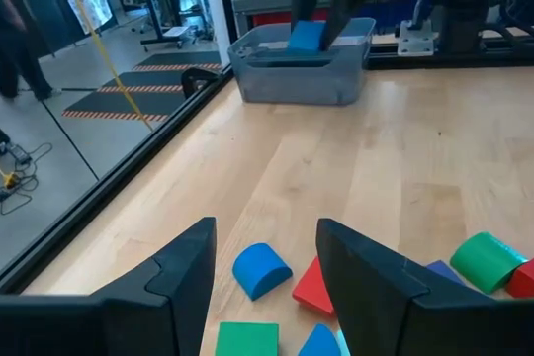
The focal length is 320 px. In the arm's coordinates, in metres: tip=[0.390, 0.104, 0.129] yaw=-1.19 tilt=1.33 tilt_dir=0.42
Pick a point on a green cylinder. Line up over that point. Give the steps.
Green cylinder: pixel (487, 261)
Going straight down, the gripper lands: below the image
Gap right in the image ≈ 0.139 m
Gap up in the image ≈ 0.066 m
Image right, in the arm's axes = (cos(yaw), sin(yaw)) = (cos(-1.19), sin(-1.19)) = (0.372, -0.928)
Image up, in the arm's axes = (-sin(yaw), cos(yaw)) = (0.928, 0.372)
Move = gap right × image right + gap up × image up = 0.139 × (0.372, -0.928) + 0.066 × (0.928, 0.372) = (0.113, -0.104) m
Target = tip + move = (0.390, 0.104) + (0.113, -0.104) = (0.503, 0.000) m
Distance to move = √(0.113² + (-0.104)²) = 0.154 m
Lined up before the move (within 0.02 m)? 0.154 ≥ 0.02, so no
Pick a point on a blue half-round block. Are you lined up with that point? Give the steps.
Blue half-round block: pixel (260, 268)
Going straight down, the gripper lands: below the image
Gap right in the image ≈ -0.013 m
Gap up in the image ≈ 0.081 m
Image right, in the arm's axes = (cos(yaw), sin(yaw)) = (cos(-1.19), sin(-1.19)) = (0.372, -0.928)
Image up, in the arm's axes = (-sin(yaw), cos(yaw)) = (0.928, 0.372)
Move = gap right × image right + gap up × image up = -0.013 × (0.372, -0.928) + 0.081 × (0.928, 0.372) = (0.070, 0.042) m
Target = tip + move = (0.390, 0.104) + (0.070, 0.042) = (0.460, 0.146) m
Distance to move = √(0.070² + 0.042²) = 0.082 m
Lined up (within 0.02 m)? 0.082 ≥ 0.02, so no
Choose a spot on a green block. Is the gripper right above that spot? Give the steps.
Green block: pixel (249, 339)
Going straight down, the gripper lands: below the image
Gap right in the image ≈ -0.023 m
Gap up in the image ≈ 0.029 m
Image right, in the arm's axes = (cos(yaw), sin(yaw)) = (cos(-1.19), sin(-1.19)) = (0.372, -0.928)
Image up, in the arm's axes = (-sin(yaw), cos(yaw)) = (0.928, 0.372)
Move = gap right × image right + gap up × image up = -0.023 × (0.372, -0.928) + 0.029 × (0.928, 0.372) = (0.018, 0.032) m
Target = tip + move = (0.390, 0.104) + (0.018, 0.032) = (0.408, 0.136) m
Distance to move = √(0.018² + 0.032²) = 0.037 m
Lined up (within 0.02 m)? 0.037 ≥ 0.02, so no
